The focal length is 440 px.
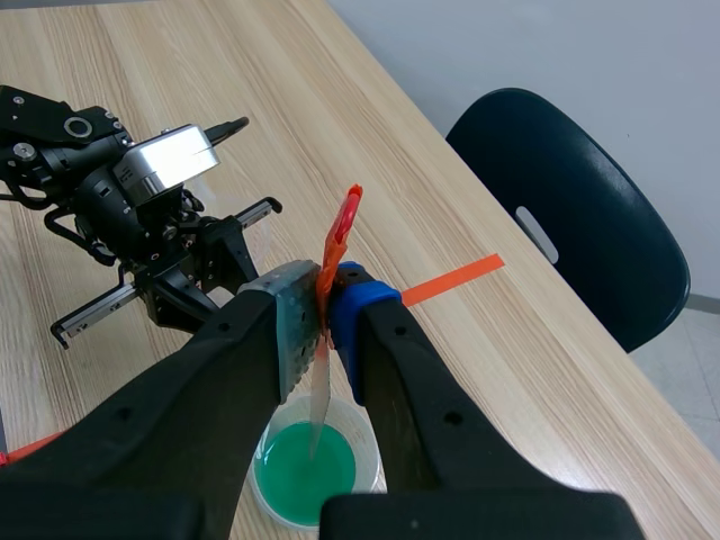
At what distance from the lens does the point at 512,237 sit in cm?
59.1

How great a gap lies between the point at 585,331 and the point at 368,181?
333mm

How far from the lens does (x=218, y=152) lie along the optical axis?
0.573m

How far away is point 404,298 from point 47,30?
650 millimetres

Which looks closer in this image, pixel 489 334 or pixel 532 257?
pixel 489 334

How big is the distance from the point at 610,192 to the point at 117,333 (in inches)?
24.24

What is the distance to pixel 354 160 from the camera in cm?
61.4

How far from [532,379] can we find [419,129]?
15.86 inches

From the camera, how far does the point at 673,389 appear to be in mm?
1388

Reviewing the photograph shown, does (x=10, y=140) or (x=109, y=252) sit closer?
(x=10, y=140)

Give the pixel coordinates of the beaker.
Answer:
(313,468)

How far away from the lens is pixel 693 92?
918 mm

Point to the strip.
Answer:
[321,396]

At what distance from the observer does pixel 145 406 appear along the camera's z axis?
0.210 ft

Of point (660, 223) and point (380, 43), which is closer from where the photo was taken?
point (660, 223)

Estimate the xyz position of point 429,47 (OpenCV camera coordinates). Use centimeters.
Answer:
(12.8, -45.2, 89.8)

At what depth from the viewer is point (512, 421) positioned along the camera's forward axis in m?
0.449

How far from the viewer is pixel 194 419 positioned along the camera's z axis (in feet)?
0.232

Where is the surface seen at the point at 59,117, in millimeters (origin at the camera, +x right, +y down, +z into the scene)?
(-179, -87, 252)
